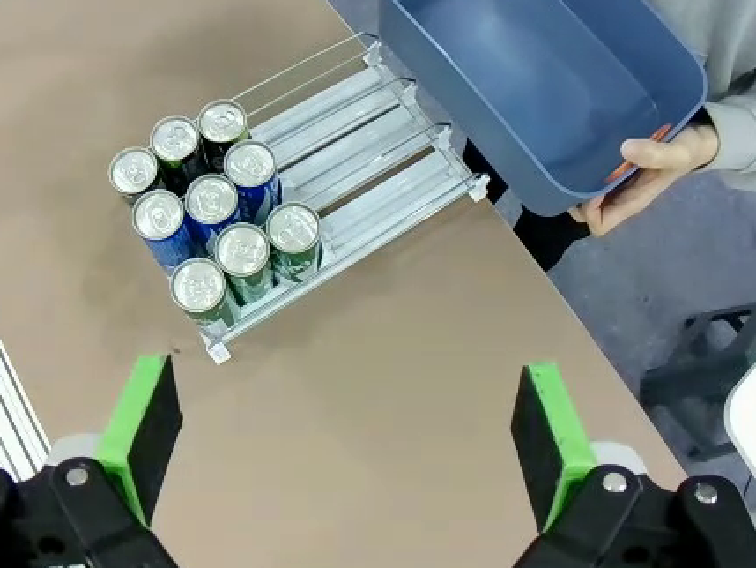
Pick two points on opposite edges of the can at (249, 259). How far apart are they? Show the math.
Physical span ≈ 4.6 cm
Endpoints: (224, 273), (268, 250)
Span in the image = sqrt((268 - 224)^2 + (273 - 250)^2) = 50 px
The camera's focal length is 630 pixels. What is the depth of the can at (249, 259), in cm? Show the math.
Depth = focal length * physical span / span in the image = 630 * 4.6 / 50 = 58.0 cm
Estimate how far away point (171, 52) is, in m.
0.829
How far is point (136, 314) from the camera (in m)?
0.695
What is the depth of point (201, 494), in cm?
62.3
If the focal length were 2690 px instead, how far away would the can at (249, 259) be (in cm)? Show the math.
Depth = focal length * physical span / span in the image = 2690 * 4.6 / 50 = 247.5 cm
